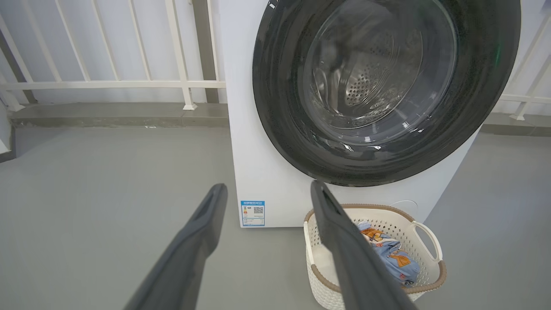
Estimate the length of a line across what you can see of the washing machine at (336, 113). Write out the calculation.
Actual size ≈ 50.9 cm
Edges: (229, 113), (488, 113)
Size in pixels = 488 - 229 = 259 px
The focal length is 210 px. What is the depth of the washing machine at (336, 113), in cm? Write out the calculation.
Depth = focal length · actual size / size in pixels = 210 · 50.9 / 259 = 41.3 cm
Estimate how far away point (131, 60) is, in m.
1.103
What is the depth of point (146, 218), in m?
0.660
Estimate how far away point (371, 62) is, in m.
0.427
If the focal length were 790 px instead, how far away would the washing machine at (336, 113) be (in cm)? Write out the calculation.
Depth = focal length · actual size / size in pixels = 790 · 50.9 / 259 = 155.3 cm
